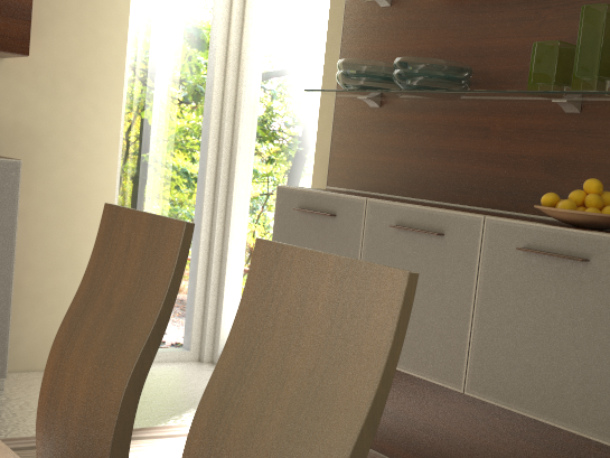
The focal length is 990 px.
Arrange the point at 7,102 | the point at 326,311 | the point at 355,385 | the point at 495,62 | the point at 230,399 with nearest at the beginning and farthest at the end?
the point at 355,385
the point at 326,311
the point at 230,399
the point at 495,62
the point at 7,102

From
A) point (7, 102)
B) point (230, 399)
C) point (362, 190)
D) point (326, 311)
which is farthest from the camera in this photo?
point (7, 102)

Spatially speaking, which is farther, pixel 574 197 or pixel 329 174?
pixel 329 174

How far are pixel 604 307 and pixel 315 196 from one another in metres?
1.47

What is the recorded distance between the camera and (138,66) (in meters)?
5.14

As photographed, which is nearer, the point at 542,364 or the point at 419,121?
the point at 542,364

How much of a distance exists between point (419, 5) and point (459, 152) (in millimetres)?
652

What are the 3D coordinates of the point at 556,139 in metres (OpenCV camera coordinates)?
(0.84, -0.30, 3.28)

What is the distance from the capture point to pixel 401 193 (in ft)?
13.0

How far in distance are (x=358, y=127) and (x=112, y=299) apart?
2483mm

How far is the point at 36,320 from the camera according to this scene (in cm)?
487

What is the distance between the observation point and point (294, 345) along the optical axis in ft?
4.56

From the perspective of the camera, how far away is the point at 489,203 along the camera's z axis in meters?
3.53

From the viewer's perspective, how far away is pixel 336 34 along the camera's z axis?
4.45 meters

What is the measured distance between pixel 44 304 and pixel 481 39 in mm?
2510

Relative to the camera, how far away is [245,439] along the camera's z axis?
139 cm

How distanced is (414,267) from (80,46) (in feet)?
7.55

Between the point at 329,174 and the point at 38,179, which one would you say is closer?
the point at 329,174

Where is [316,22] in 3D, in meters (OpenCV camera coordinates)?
(0.06, -0.98, 4.81)

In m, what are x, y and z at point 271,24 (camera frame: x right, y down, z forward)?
(-0.17, -1.04, 5.15)

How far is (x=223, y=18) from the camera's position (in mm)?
5344

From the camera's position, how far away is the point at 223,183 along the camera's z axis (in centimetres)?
540

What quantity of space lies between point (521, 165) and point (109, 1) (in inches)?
94.6
